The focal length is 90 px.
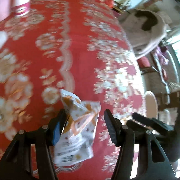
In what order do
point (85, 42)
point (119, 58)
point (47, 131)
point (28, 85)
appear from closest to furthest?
point (47, 131)
point (28, 85)
point (85, 42)
point (119, 58)

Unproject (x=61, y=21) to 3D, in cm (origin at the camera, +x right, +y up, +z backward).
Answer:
(-7.5, 19.4, -17.1)

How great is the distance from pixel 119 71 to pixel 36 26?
25.3 cm

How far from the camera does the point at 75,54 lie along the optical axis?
0.168m

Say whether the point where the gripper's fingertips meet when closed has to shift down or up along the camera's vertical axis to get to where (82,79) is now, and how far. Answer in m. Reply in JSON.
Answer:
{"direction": "up", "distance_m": 0.055}

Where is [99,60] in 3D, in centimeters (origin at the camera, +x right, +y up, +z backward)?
(2.3, 7.0, -19.5)

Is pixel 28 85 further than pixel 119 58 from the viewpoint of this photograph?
No

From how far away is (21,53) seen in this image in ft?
0.377

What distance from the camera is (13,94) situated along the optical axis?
100mm

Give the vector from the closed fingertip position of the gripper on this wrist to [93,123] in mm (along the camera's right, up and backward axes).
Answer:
(15, -20, -5)

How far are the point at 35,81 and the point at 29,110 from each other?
51 millimetres

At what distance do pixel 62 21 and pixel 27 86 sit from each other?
195 millimetres

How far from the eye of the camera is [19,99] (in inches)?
4.13

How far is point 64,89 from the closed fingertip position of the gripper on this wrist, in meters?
0.054

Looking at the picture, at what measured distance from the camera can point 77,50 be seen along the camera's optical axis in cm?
17.3

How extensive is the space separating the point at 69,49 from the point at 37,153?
18.4cm

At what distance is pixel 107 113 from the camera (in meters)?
0.107

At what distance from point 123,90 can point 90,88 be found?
0.100 m

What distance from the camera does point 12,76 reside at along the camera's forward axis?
0.103m

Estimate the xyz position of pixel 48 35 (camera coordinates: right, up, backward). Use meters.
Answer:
(-0.092, 0.124, -0.147)

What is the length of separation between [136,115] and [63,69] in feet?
0.624

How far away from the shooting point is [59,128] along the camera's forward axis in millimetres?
81

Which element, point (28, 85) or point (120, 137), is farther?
point (28, 85)

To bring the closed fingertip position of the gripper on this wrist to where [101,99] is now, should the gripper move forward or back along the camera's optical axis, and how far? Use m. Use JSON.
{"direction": "forward", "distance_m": 0.047}

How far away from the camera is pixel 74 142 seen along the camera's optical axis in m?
0.109

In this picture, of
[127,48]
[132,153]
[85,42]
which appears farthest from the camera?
[127,48]

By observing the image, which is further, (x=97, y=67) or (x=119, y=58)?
(x=119, y=58)
